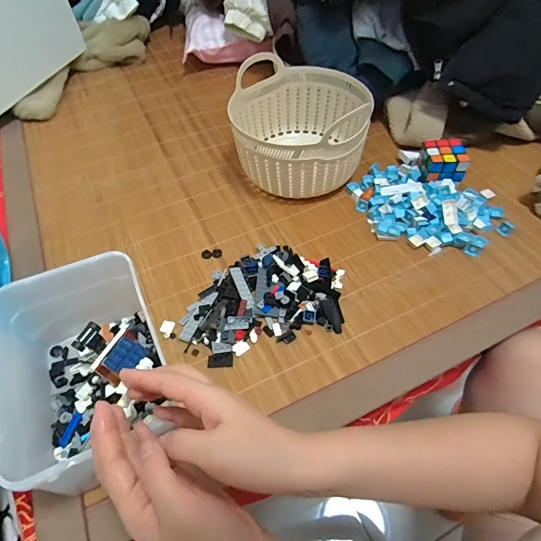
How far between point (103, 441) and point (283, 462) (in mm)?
126

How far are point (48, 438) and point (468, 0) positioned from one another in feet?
2.752

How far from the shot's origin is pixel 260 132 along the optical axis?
727 millimetres

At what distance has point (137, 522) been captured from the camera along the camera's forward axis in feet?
0.817

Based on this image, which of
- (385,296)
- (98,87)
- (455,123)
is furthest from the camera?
(98,87)

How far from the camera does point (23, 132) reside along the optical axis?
792 millimetres

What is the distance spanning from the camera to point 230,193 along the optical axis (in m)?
0.671

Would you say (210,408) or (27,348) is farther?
(27,348)

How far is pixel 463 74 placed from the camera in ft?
2.130

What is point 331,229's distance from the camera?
617 millimetres

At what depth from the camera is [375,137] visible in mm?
750

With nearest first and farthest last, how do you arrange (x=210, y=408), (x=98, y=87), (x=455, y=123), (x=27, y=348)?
(x=210, y=408) < (x=27, y=348) < (x=455, y=123) < (x=98, y=87)

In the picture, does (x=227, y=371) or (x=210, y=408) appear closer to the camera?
(x=210, y=408)

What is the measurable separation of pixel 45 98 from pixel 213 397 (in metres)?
0.873

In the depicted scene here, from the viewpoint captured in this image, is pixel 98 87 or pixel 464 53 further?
pixel 98 87

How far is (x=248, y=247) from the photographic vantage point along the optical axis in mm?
597

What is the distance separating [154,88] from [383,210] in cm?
61.7

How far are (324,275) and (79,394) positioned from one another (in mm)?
330

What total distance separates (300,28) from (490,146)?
42.3cm

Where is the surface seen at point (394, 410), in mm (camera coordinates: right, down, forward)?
(168, 190, 522)

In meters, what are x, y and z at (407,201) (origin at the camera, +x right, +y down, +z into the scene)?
(0.219, -0.111, 0.617)

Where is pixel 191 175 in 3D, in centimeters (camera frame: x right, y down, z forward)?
(-14.6, -17.6, 70.9)

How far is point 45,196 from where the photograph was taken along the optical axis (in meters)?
0.689
